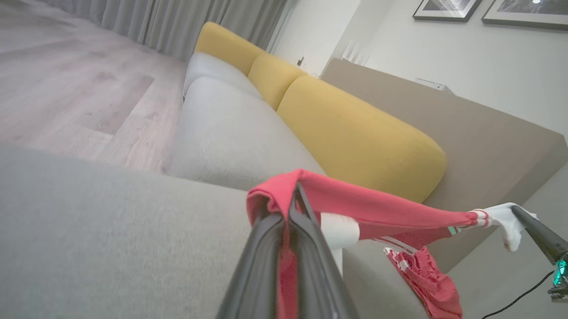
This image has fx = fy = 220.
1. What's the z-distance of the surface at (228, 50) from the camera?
241 cm
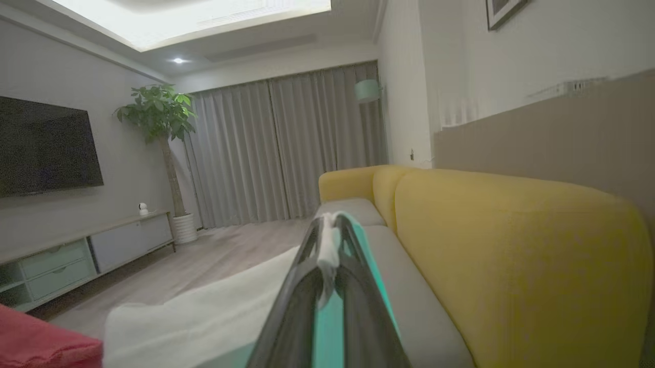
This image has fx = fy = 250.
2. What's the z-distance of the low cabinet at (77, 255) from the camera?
181 cm
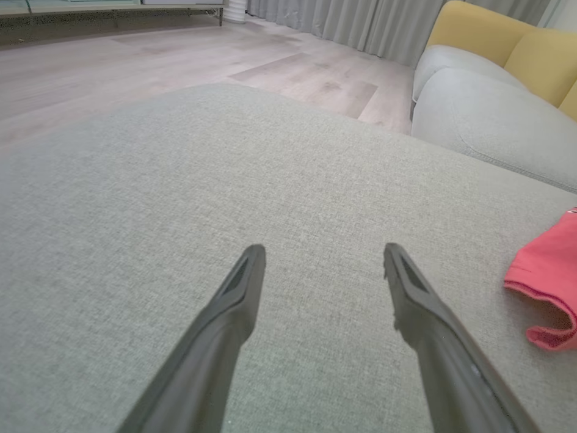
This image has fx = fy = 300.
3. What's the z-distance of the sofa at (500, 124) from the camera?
63 cm
